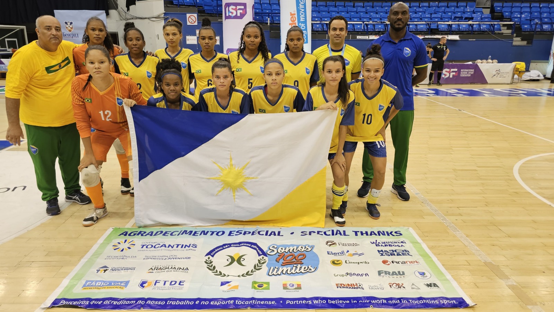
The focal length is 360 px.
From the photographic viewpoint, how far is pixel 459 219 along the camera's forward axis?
3541mm

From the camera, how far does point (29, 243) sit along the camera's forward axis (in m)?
3.05

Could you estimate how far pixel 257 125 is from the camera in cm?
315

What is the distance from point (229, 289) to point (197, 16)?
15438mm

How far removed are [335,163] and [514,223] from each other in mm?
1830

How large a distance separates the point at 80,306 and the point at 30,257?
927 millimetres

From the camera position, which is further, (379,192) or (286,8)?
(286,8)

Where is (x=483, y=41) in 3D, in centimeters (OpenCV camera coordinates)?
(940, -523, 1647)

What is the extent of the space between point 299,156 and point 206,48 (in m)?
1.79

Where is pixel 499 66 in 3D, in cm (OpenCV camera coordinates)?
(894, -362, 1454)

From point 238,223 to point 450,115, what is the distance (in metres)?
7.18

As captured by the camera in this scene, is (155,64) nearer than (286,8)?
Yes

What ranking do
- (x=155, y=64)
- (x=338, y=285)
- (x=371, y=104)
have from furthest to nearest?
(x=155, y=64) > (x=371, y=104) > (x=338, y=285)

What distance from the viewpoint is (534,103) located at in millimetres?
10258

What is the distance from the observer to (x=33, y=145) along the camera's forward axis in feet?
11.4

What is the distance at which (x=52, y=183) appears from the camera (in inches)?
142

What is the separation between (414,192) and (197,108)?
8.63ft

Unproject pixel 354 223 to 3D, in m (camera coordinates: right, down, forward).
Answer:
(0.73, 0.64, 3.42)

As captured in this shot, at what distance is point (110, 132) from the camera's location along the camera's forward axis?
346 cm

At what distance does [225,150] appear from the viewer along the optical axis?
3184 mm

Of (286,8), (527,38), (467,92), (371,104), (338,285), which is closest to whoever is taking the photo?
(338,285)

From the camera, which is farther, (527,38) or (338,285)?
(527,38)

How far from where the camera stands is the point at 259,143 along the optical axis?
10.4 feet
